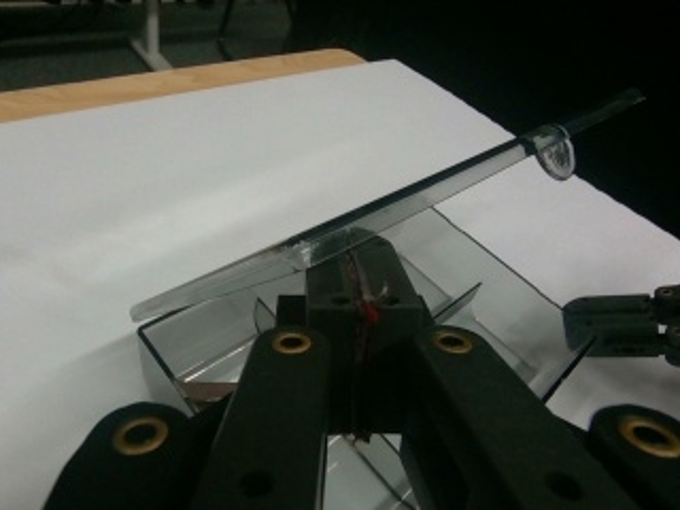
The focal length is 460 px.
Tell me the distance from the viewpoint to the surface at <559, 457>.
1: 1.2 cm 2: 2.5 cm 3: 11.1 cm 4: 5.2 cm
4
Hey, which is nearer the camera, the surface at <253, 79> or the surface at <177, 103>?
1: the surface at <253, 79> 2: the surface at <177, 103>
2
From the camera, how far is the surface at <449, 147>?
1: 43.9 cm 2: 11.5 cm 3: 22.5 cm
1
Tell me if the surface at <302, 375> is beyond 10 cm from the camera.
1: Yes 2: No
2
